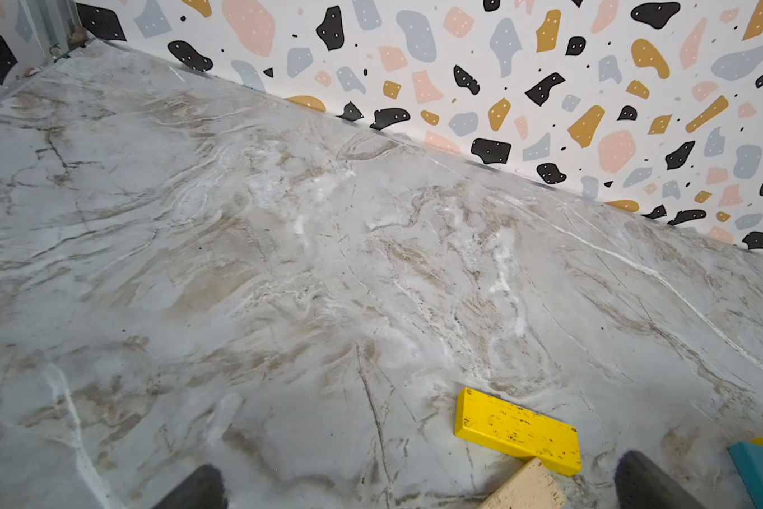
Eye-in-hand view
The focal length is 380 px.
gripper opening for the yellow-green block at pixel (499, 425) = 3 cm
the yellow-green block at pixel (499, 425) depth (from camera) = 26 cm
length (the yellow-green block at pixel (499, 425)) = 9 cm
